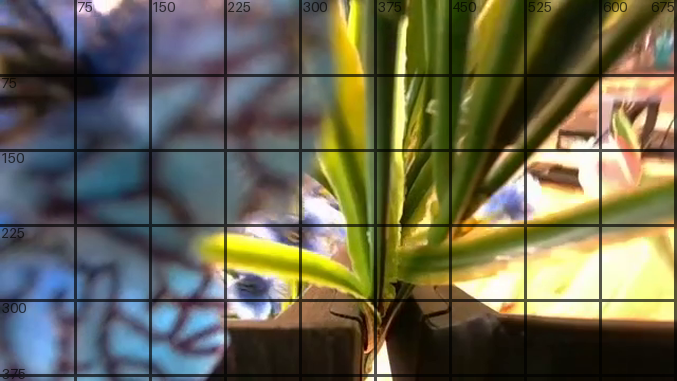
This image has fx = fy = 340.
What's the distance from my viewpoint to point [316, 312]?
Approx. 6.1 centimeters
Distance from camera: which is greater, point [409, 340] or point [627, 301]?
Point [627, 301]
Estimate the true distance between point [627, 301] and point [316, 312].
Approx. 54.3 centimeters
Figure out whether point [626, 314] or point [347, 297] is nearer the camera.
Point [347, 297]
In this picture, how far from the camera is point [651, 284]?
Approx. 45.2 centimeters
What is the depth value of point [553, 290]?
Approx. 47.7 centimeters
